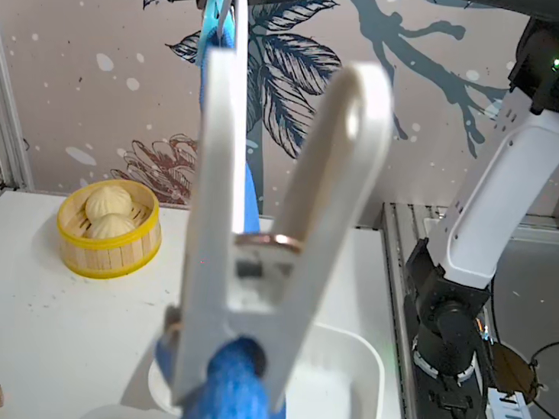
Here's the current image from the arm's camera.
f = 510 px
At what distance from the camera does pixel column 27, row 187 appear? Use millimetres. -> 1017
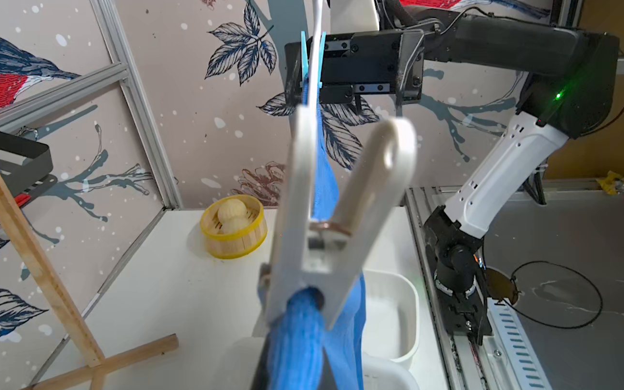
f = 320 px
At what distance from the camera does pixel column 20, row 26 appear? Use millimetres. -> 559
